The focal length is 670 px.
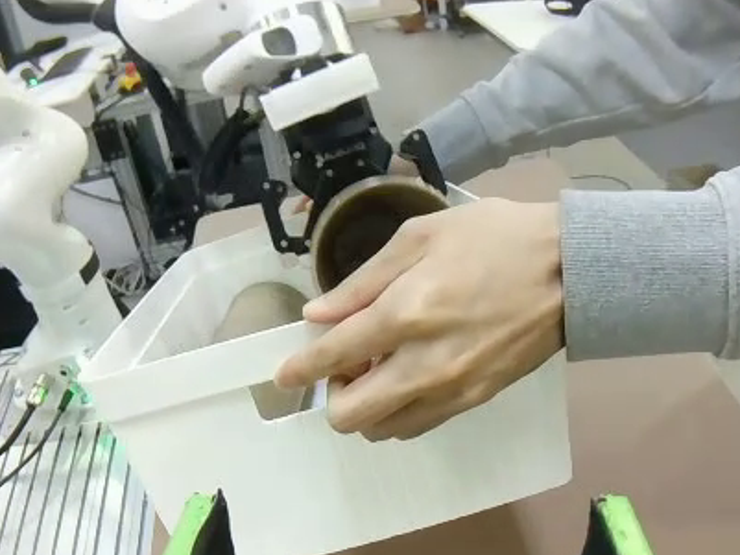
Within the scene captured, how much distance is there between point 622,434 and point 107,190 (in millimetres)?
2238

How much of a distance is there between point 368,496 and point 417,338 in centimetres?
17.2

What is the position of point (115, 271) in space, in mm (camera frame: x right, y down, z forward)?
(-979, -30, 2431)

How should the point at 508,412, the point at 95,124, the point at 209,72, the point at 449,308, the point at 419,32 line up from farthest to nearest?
1. the point at 419,32
2. the point at 95,124
3. the point at 209,72
4. the point at 508,412
5. the point at 449,308

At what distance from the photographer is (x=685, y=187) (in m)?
2.31

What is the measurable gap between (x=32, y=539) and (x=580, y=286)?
0.78m

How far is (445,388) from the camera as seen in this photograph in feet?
0.91

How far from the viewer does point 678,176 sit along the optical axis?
7.833ft

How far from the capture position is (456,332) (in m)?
0.28

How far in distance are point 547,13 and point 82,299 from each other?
1.71 m

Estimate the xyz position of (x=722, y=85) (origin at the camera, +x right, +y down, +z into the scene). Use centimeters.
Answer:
(30.6, -17.1, 50.7)

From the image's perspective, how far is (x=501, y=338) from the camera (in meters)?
0.27

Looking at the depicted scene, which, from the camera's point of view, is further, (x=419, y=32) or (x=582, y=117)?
(x=419, y=32)

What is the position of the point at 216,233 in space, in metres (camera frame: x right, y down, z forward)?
(-0.238, -0.070, 1.014)

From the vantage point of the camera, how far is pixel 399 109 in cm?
381.5

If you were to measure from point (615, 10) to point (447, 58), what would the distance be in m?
4.27

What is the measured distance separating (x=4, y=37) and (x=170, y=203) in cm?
333.6

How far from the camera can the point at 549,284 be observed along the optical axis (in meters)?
0.27

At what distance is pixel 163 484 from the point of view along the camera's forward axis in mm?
391

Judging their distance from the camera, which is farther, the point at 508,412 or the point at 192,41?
the point at 192,41

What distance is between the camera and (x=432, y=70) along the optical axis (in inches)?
172.14

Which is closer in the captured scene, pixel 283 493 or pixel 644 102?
pixel 283 493

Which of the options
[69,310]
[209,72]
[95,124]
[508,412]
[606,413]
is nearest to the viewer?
[508,412]
